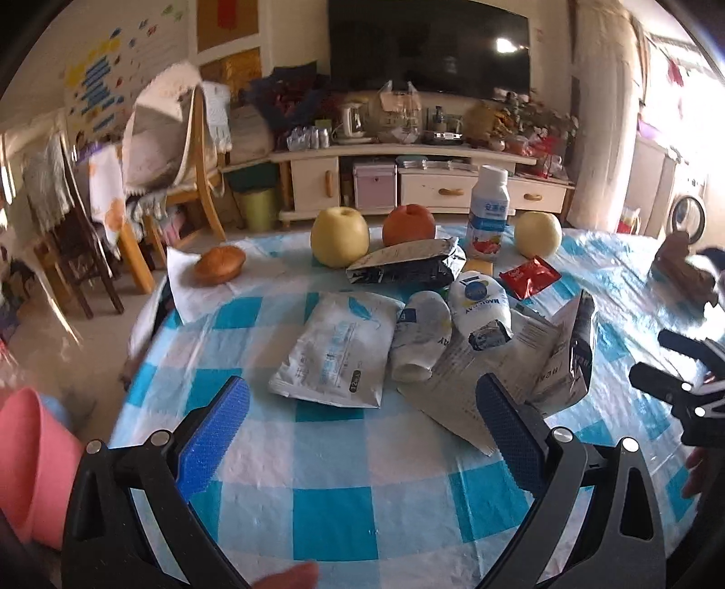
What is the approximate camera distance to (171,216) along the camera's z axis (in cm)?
134.3

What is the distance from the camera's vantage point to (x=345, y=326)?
25.7cm

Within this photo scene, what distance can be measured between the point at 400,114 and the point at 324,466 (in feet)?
4.628

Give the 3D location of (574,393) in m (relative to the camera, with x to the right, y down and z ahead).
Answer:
(0.155, 0.069, 0.155)

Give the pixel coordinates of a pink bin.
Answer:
(31, 461)

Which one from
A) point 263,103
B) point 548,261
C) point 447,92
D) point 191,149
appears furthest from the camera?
point 447,92

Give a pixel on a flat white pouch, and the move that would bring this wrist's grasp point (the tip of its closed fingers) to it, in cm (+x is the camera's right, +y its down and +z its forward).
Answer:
(335, 348), offset (-2.5, 0.7, 10.9)

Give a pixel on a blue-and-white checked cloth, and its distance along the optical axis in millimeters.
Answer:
(326, 512), 147 millimeters

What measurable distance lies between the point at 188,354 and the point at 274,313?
111 millimetres

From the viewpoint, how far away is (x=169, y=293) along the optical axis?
0.321m

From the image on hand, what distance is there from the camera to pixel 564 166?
1.311 meters

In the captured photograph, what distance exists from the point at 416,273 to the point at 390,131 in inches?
48.09

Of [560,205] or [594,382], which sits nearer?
[594,382]

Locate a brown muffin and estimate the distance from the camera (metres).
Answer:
[219,271], 0.335 metres

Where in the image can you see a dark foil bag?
(407,267)

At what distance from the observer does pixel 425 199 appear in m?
1.356

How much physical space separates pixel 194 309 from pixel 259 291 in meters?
0.093

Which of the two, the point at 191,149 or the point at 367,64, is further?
the point at 367,64

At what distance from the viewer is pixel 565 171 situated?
1223 millimetres

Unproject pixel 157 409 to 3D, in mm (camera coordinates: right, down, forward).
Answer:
(-199, 106, 199)

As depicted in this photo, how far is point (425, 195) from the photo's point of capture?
1.343 meters

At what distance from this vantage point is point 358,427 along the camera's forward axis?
0.200 metres
